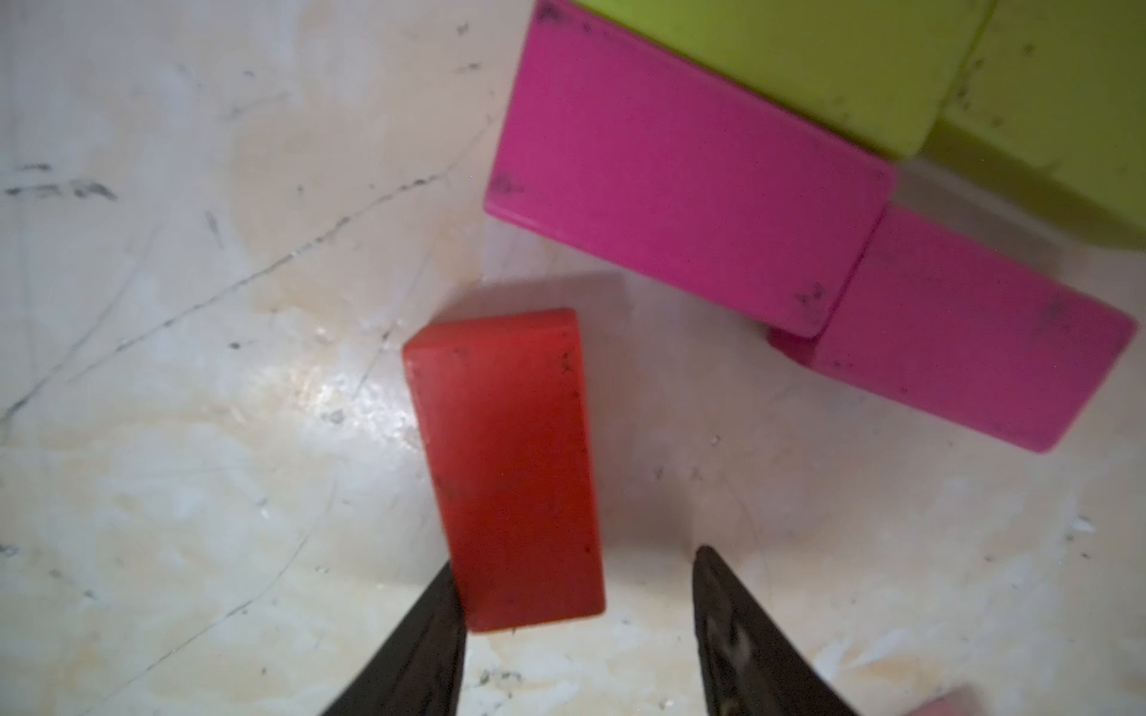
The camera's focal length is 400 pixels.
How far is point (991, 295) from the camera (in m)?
0.073
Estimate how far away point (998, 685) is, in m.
0.130
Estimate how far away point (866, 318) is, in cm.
7.2
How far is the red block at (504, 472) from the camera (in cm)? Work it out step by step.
True size ≈ 3.0 cm
Endpoints: (432, 481), (591, 462)
Apparent size = √((591 - 432)² + (481 - 462)²) = 160 px
Distance = focal length × true size / apparent size = 400 × 3.0 / 160 = 7.5 cm
